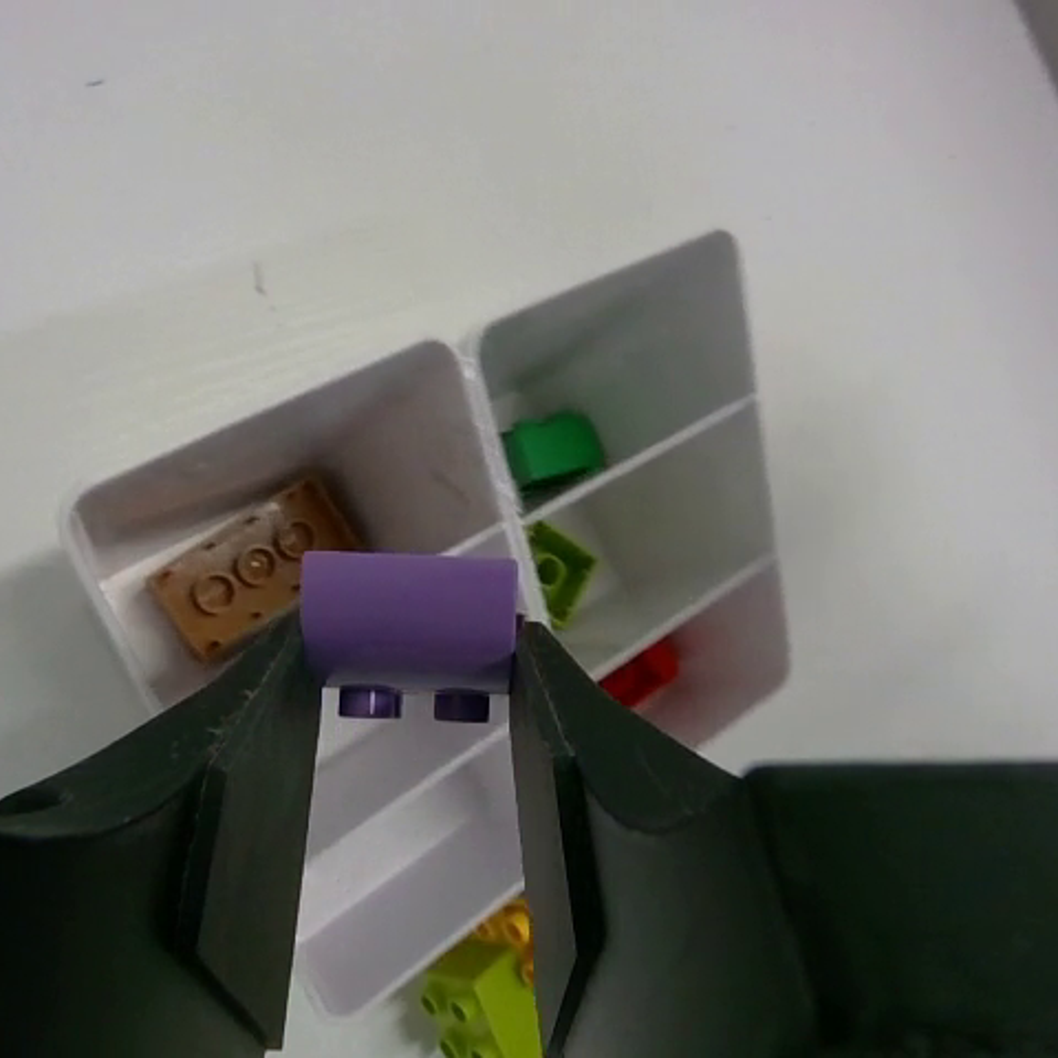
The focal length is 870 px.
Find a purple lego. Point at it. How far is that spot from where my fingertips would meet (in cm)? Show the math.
Where the fingertips would meet: pixel (414, 637), depth ≈ 14.9 cm
Purple lego: pixel (393, 622), depth ≈ 12.8 cm
Ahead = object depth - fingertip depth = 12.8 - 14.9 = -2.1 cm
Right of the fingertips ≈ -0.2 cm
Down from the fingertips ≈ -0.5 cm
Distance = √(ahead² + right² + down²) = √((-2.1)² + (-0.2)² + (-0.5)²) = 2.2 cm
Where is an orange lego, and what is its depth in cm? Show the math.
Pixel: (221, 589)
Edge pixels: (173, 623), (340, 511)
Size in pixels = √((340 - 173)² + (623 - 511)²) = 201 px
True size ≈ 6.5 cm
Distance from the camera = focal length · true size / size in pixels = 870 · 6.5 / 201 = 28.1 cm
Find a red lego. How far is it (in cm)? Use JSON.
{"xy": [653, 666], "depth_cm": 33.2}
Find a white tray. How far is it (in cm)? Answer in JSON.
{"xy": [644, 347], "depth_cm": 29.2}
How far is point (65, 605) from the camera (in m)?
0.28
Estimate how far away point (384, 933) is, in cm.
26.6
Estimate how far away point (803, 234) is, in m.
0.44
